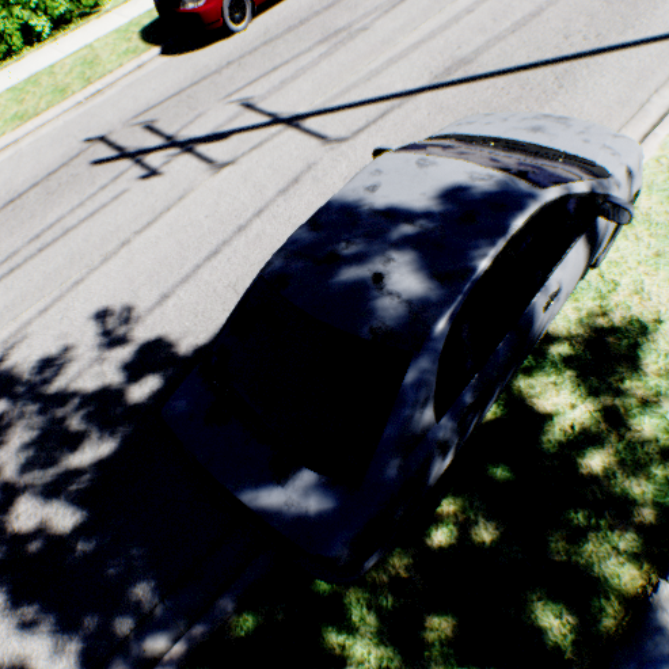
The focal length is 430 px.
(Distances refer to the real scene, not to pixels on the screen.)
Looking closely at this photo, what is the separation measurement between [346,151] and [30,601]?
20.4ft

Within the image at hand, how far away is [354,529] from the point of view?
2.36 m

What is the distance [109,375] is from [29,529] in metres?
1.62

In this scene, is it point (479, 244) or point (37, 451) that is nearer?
point (479, 244)

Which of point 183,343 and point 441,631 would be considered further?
point 183,343

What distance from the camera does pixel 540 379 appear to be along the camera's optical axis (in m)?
3.88

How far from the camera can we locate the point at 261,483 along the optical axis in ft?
8.28

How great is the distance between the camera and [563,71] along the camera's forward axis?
21.7 ft

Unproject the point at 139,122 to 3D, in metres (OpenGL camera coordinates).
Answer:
(-3.48, 3.74, -7.62)

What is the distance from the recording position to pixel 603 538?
3146mm

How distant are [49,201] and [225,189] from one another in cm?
298

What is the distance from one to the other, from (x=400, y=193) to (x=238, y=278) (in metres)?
2.63

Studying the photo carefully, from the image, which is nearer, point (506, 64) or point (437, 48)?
point (506, 64)

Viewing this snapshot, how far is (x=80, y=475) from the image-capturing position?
4014 mm

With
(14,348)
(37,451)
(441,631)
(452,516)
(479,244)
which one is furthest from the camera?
(14,348)

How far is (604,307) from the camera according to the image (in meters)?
4.20

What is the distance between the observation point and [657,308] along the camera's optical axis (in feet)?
13.5

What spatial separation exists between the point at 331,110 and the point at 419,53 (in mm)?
1962

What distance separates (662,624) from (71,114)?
35.5 ft

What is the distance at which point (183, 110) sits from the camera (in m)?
7.62

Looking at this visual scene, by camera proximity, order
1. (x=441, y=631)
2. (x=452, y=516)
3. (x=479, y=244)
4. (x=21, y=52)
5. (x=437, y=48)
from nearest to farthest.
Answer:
(x=479, y=244) < (x=441, y=631) < (x=452, y=516) < (x=437, y=48) < (x=21, y=52)

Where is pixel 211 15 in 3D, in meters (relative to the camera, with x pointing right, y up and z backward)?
(-2.41, 6.16, -8.48)

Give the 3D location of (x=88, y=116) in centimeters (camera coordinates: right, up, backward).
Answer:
(-465, 412, -807)
